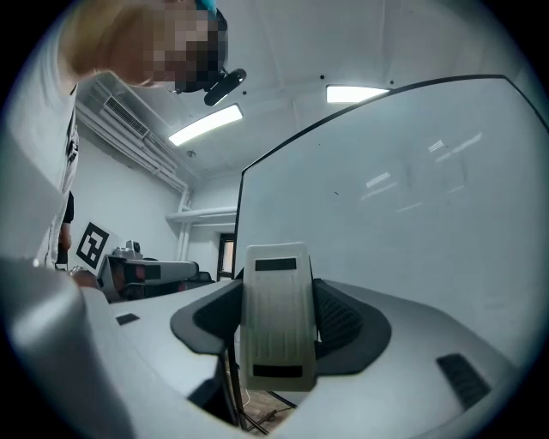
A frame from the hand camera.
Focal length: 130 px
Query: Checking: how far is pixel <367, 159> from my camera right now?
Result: 0.244m.
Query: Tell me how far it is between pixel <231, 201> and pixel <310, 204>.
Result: 2.438m.
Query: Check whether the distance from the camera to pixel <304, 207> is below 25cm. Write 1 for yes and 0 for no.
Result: 0
